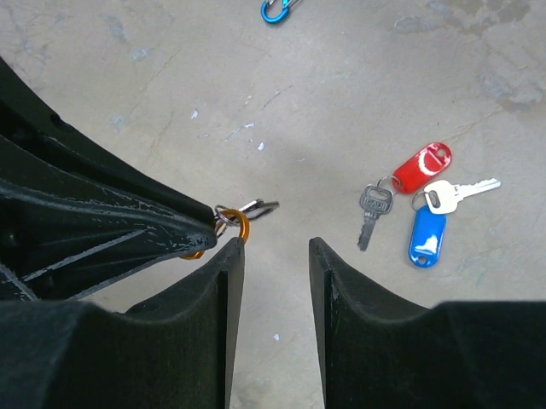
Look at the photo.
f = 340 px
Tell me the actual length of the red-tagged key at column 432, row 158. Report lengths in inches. About 1.9 in.
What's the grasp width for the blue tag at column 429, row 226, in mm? About 21 mm.
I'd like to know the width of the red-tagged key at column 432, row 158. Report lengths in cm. About 2.2 cm.
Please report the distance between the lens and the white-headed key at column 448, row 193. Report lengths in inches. About 9.9 in.
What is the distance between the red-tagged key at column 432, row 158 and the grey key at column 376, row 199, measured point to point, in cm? About 5.2 cm.
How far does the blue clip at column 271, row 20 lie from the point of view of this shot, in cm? About 28.2 cm.
